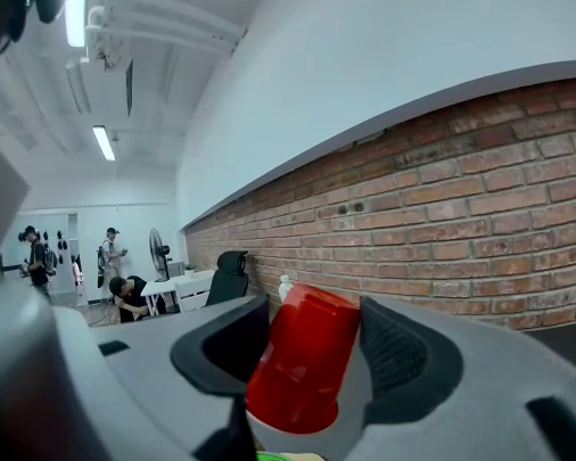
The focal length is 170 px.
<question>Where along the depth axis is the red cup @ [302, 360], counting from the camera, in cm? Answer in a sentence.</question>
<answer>The red cup @ [302, 360] is at a depth of 9.3 centimeters.</answer>
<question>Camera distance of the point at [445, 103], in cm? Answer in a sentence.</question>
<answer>The point at [445, 103] sits 25.7 centimeters from the camera.</answer>
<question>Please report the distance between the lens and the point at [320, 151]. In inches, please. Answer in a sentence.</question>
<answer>The point at [320, 151] sits 23.2 inches from the camera.</answer>
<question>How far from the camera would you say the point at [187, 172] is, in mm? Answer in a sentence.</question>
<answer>Relative to the camera, the point at [187, 172] sits at a depth of 2462 millimeters.</answer>
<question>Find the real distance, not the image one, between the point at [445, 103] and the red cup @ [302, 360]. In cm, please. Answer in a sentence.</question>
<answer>The 3D distance between the point at [445, 103] and the red cup @ [302, 360] comes to 58.6 centimeters.</answer>
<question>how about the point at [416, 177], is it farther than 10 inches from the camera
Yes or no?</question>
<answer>Yes.</answer>
